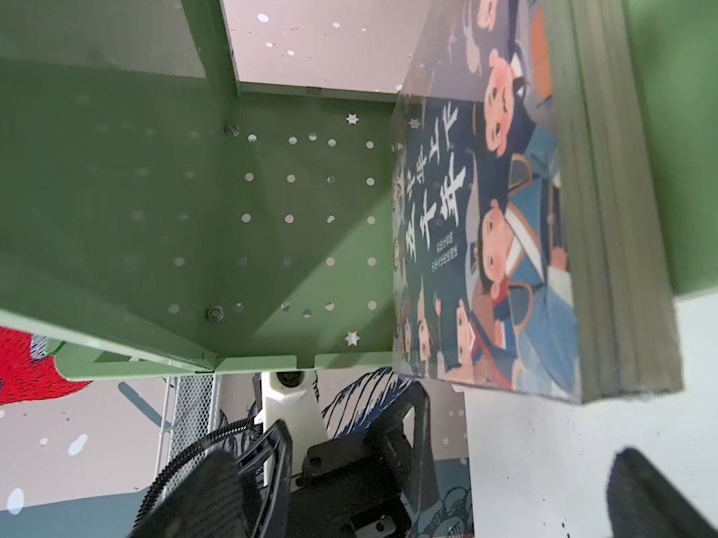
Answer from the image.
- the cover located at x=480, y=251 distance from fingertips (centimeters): 8
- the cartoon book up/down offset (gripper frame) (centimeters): up by 1
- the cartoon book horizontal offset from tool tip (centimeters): right by 3
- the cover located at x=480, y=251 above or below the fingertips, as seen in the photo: above
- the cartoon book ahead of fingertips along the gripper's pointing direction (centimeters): 4
